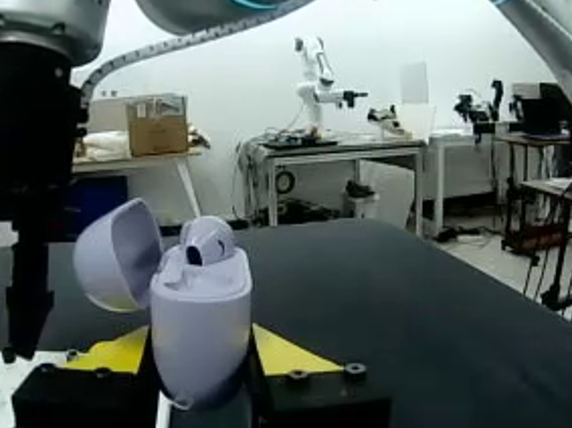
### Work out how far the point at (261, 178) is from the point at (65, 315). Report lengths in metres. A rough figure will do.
2.1 m

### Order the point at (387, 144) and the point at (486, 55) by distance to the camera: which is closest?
The point at (387, 144)

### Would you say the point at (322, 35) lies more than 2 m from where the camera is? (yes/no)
Yes

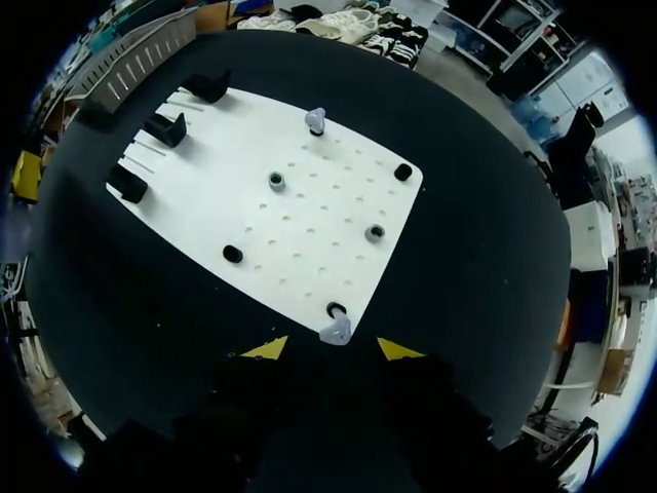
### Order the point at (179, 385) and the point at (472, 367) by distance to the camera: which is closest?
The point at (179, 385)

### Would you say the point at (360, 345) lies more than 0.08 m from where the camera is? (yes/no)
Yes

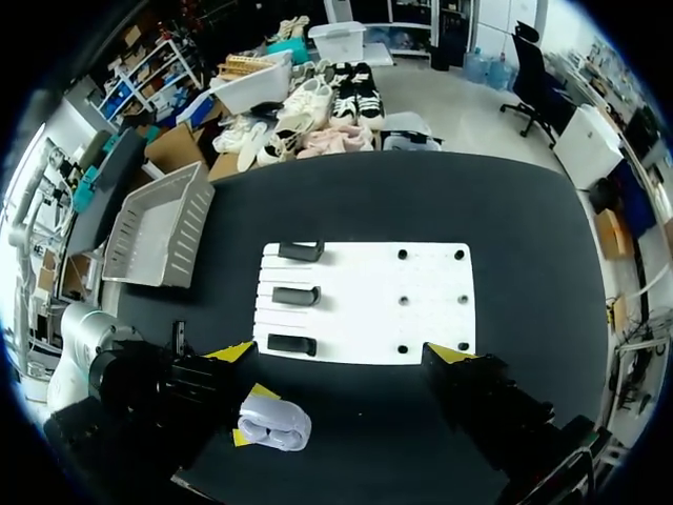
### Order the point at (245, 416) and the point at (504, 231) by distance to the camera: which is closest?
The point at (245, 416)

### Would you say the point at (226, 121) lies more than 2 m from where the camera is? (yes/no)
No

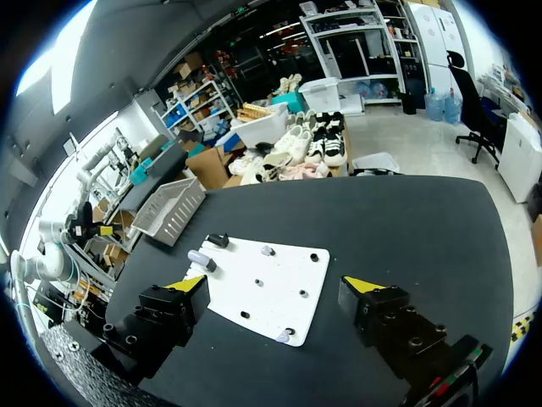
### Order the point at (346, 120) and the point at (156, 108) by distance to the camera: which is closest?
The point at (346, 120)

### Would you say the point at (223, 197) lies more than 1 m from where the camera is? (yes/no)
No

